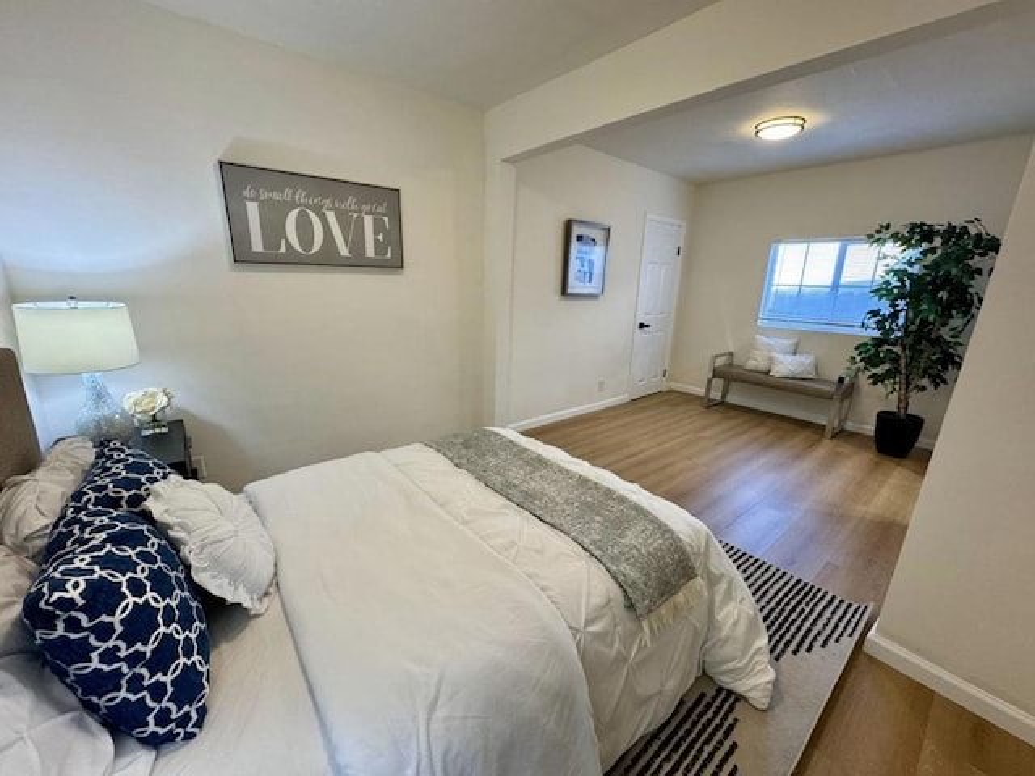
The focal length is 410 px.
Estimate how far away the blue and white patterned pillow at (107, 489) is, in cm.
100.6
